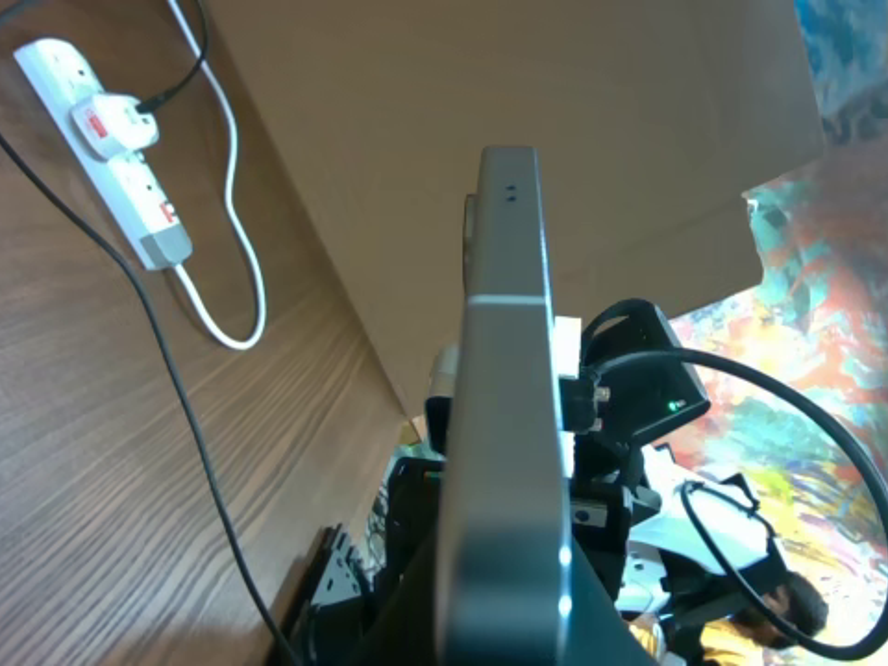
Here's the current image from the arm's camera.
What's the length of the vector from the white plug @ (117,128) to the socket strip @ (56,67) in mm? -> 69 millimetres.
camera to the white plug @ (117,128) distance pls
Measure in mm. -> 494 millimetres.
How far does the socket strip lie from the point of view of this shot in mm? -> 489 millimetres.
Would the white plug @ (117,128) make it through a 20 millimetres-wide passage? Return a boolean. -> False
